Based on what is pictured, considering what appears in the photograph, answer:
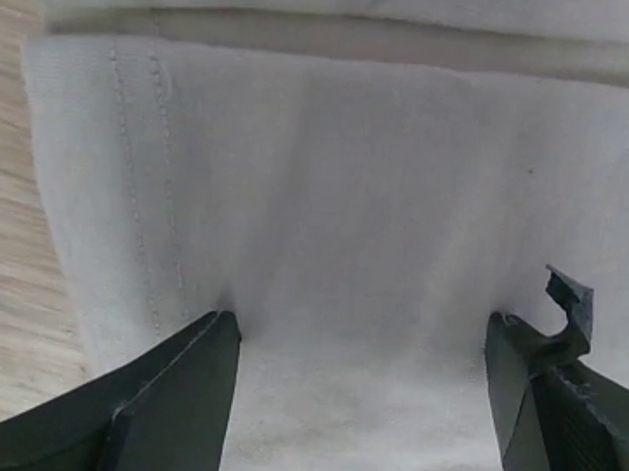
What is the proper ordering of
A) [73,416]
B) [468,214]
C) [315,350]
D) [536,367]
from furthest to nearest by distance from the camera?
[315,350]
[468,214]
[536,367]
[73,416]

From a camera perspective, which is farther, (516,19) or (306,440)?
(306,440)

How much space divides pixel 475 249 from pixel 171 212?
6.3cm

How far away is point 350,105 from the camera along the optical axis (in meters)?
0.125

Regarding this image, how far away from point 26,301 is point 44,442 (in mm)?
90

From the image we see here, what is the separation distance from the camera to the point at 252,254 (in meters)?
0.144

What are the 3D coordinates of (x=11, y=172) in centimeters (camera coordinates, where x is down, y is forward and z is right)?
(-1.3, 14.4, -6.2)

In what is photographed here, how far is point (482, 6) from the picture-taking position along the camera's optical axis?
11.4cm

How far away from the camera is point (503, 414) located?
0.134m

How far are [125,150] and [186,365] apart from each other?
47 millimetres

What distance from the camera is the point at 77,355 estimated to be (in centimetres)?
16.7

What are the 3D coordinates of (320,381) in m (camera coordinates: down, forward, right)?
(0.034, 0.157, 0.002)

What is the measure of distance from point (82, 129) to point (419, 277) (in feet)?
0.239

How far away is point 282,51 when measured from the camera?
12.3 cm

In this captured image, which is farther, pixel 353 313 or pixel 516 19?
pixel 353 313

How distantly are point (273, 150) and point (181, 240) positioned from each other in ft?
0.098

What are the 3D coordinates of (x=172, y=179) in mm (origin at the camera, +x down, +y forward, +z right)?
(-11, 139, -28)

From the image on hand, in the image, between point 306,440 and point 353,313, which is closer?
point 353,313

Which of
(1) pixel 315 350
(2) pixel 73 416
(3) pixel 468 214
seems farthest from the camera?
(1) pixel 315 350

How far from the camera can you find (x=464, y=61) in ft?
0.391

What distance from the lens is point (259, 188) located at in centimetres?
13.6

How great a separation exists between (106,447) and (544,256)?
0.299 ft

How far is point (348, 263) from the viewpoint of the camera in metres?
0.141
